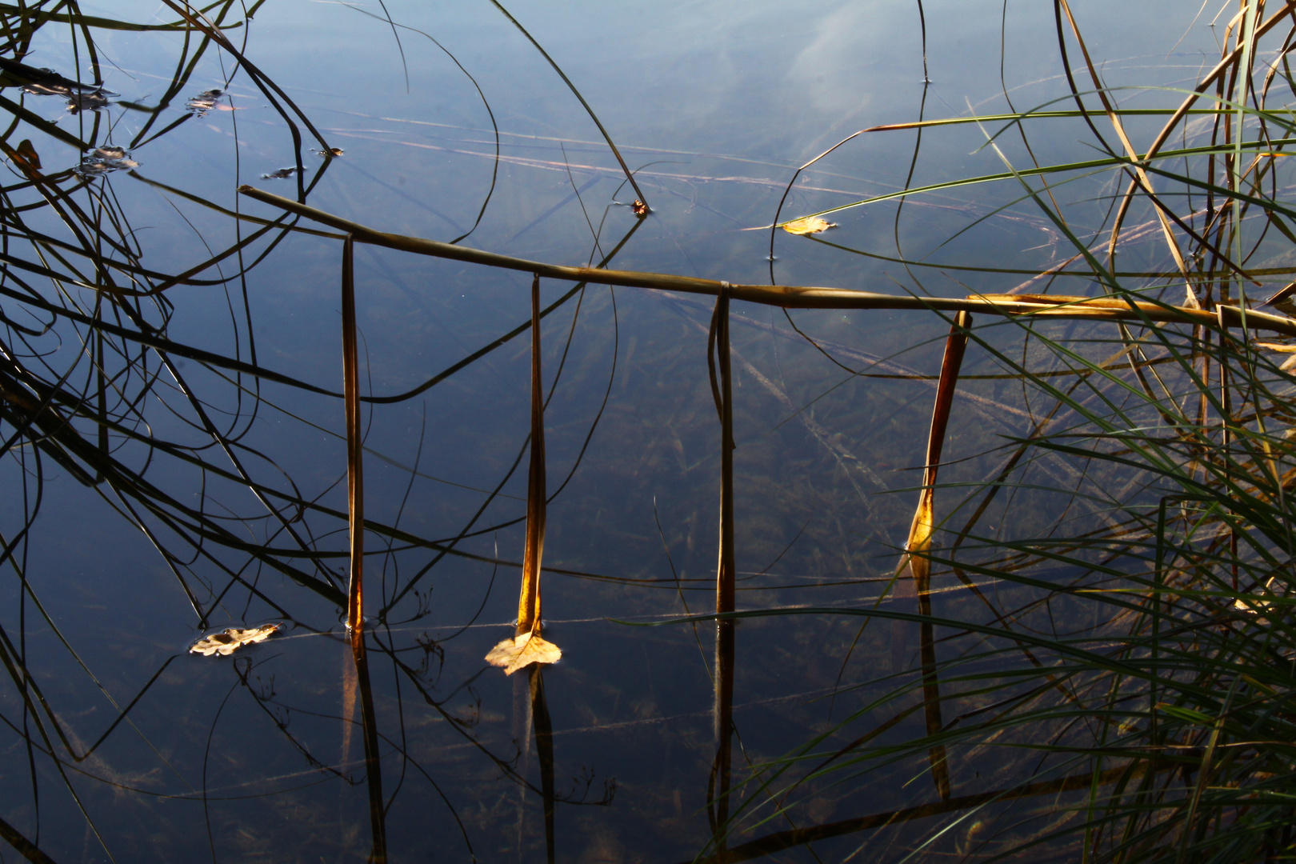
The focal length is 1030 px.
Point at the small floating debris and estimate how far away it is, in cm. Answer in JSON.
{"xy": [232, 640], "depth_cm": 70.0}
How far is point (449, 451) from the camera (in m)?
0.824
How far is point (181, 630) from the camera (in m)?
0.709
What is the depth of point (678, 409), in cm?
86.3
